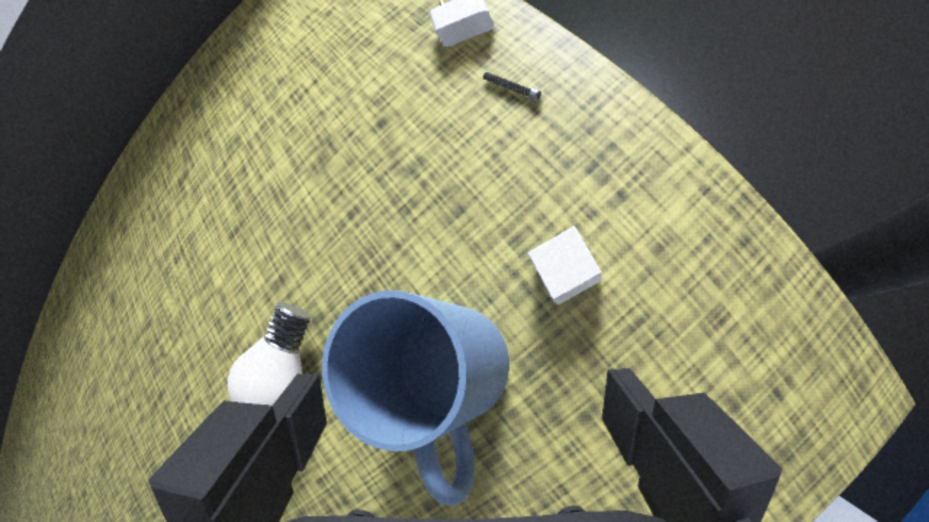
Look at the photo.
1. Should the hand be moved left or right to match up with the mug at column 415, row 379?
left
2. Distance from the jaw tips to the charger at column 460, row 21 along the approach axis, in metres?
0.17 m
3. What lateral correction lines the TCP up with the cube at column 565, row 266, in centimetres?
5 cm to the right
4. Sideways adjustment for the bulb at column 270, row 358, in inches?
5 in to the left
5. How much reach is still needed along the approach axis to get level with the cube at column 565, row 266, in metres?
0.08 m
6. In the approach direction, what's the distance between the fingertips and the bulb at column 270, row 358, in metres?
0.10 m
